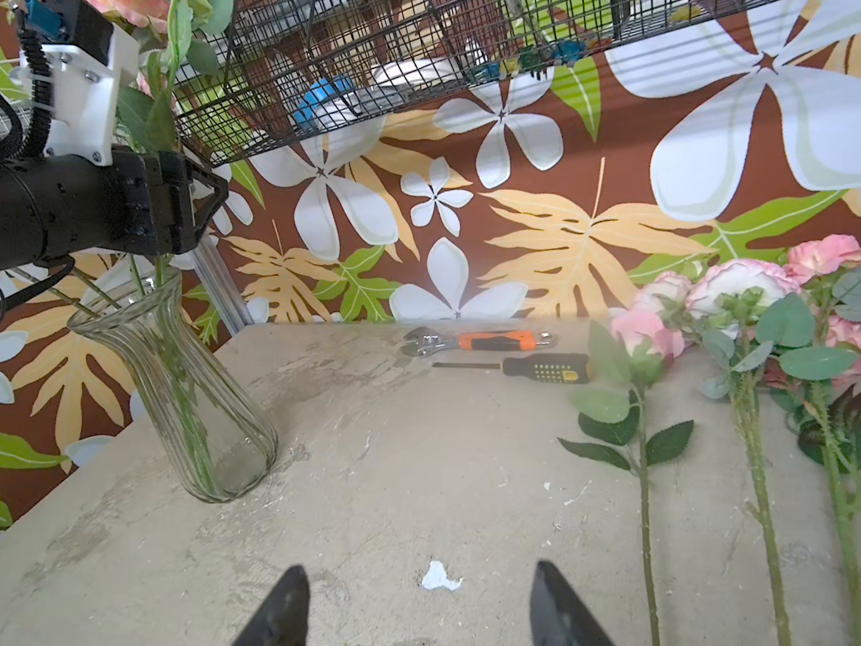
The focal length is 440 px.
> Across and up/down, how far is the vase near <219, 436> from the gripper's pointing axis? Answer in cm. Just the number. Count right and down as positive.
-20.1, +19.5
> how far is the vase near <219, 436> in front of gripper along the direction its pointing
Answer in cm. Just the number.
29.1
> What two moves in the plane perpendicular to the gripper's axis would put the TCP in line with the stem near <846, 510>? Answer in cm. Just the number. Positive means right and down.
+26.3, +12.3
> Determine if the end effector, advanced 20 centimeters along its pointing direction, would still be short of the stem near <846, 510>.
No
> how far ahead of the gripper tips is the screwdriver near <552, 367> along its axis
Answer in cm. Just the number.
32.6
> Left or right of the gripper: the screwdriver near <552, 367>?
right
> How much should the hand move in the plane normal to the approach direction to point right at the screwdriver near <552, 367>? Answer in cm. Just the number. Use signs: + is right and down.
+13.5, +13.9
